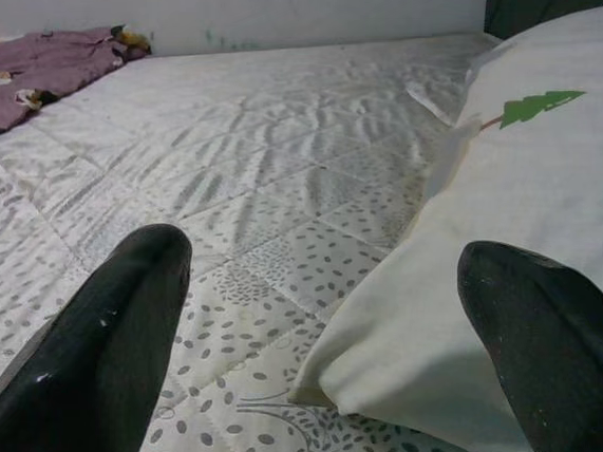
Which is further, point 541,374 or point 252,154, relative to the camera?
point 252,154

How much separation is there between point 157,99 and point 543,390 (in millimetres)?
934

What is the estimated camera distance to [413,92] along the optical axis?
81.0cm

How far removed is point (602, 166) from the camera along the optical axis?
189 millimetres

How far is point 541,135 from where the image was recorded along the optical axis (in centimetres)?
22.9

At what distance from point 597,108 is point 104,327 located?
25.5 cm

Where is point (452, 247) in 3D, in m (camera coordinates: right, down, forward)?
(0.072, 0.010, 0.205)

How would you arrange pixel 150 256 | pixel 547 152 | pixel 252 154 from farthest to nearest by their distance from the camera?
1. pixel 252 154
2. pixel 547 152
3. pixel 150 256

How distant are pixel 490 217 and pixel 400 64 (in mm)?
903

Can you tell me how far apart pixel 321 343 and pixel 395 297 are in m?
0.051

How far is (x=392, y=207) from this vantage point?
0.443 m

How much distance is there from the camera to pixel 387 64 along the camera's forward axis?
1025 millimetres

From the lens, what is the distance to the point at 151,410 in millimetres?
82

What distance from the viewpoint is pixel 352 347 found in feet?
0.727

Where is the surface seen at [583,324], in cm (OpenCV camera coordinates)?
(4.2, 1.5, 6.5)

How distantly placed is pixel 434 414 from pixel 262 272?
0.188 meters

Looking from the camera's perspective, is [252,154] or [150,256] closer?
[150,256]

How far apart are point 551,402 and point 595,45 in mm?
302

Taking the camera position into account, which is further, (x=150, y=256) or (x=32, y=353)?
(x=150, y=256)

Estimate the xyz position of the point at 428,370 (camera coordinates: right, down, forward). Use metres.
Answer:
(0.056, 0.064, 0.192)

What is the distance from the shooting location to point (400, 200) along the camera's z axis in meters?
0.456

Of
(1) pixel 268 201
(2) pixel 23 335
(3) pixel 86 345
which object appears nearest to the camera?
(3) pixel 86 345

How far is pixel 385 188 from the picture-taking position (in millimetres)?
483
